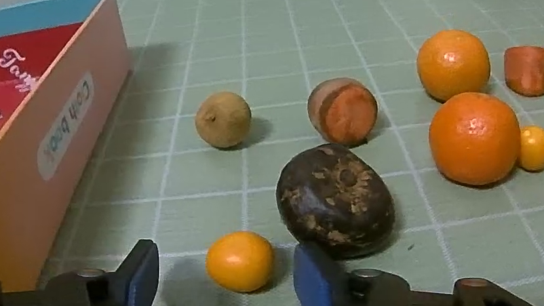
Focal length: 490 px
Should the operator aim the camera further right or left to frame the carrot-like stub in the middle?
right
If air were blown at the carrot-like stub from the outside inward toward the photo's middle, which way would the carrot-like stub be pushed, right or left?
left
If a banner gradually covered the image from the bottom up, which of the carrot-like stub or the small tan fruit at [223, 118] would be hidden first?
the small tan fruit
